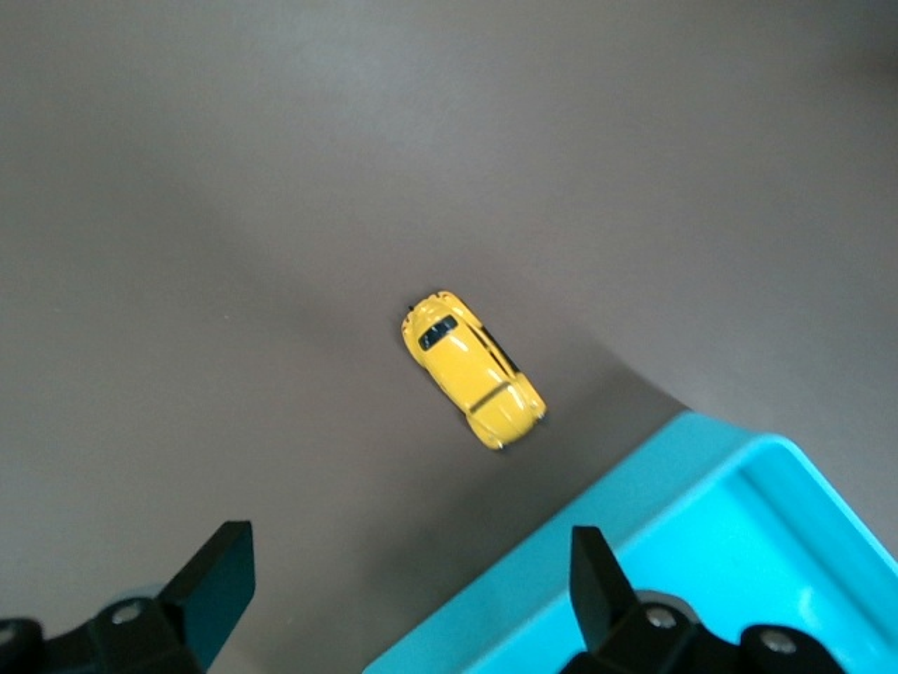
(1) What distance is there between the bin at (675, 563) and the car at (470, 368)?
Solution: About 0.195 metres
(2) Quick one: depth of the bin?
Solution: About 0.359 metres
(3) How long is the car at its longest point?
Solution: About 0.104 metres
(4) Determine the physical width of the car.
Solution: About 0.044 metres
(5) please estimate depth for the car
Solution: About 0.321 metres
